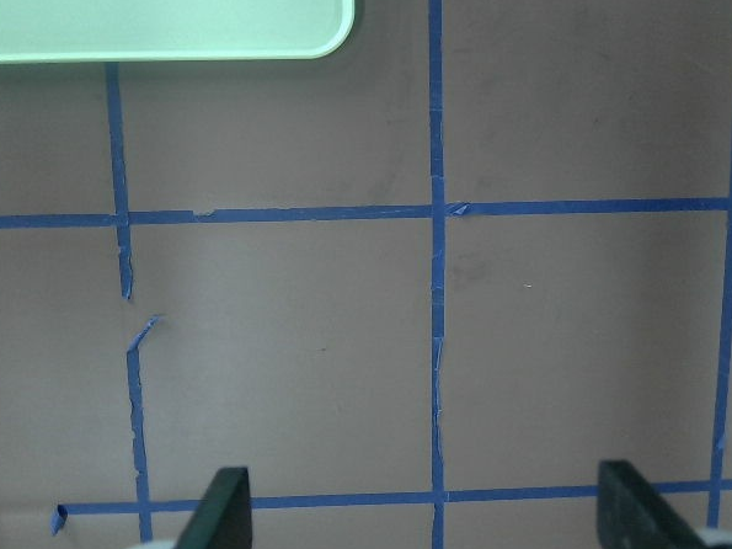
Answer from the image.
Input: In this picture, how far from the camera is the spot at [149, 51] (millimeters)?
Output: About 420 millimeters
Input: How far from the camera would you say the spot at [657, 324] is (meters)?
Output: About 0.457 meters
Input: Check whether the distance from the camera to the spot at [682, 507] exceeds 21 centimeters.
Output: Yes
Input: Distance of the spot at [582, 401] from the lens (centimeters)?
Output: About 46.6 centimeters
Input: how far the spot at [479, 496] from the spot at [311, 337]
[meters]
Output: About 0.194 meters
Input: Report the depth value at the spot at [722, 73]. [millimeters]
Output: About 429 millimeters
